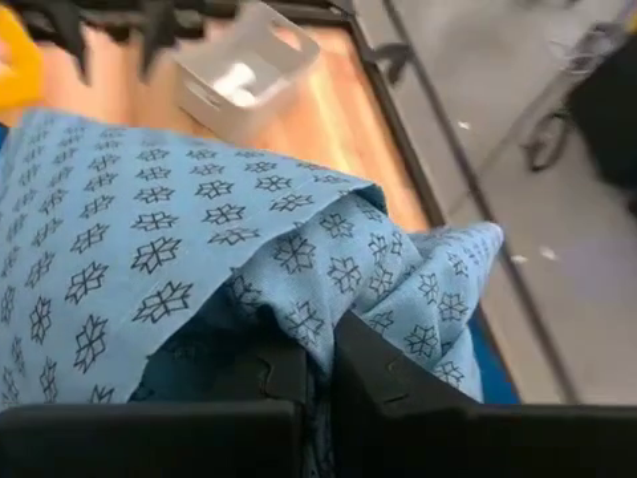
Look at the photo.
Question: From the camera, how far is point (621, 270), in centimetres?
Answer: Its depth is about 201.3 cm.

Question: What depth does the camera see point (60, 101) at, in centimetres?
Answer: About 53.8 cm.

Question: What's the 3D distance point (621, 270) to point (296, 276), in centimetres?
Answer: ~233.6 cm

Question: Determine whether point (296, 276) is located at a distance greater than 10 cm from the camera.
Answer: no

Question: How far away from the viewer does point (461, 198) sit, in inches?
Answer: It's about 79.3 in away.

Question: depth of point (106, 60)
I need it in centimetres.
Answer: Looks like 59.7 cm.

